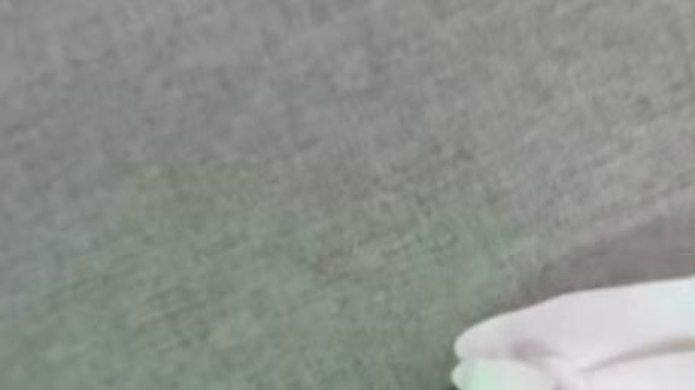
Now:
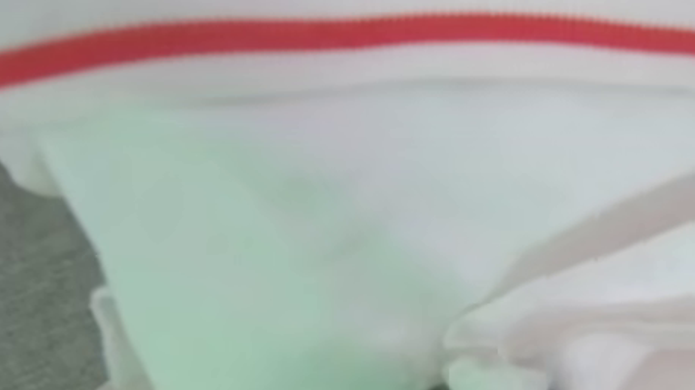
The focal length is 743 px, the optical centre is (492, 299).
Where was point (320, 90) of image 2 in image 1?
out of view
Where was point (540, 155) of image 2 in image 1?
out of view
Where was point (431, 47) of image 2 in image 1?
out of view
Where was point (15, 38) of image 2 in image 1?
out of view
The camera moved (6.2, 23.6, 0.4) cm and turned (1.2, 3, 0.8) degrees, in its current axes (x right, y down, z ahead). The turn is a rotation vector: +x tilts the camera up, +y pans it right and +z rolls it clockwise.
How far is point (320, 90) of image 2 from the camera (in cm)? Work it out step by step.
Match in image 1: out of view, so can't triangulate
Depth by eye: about 11.2 cm
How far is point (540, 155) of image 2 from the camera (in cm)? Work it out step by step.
Match in image 1: out of view, so can't triangulate
Depth by eye: about 12.2 cm
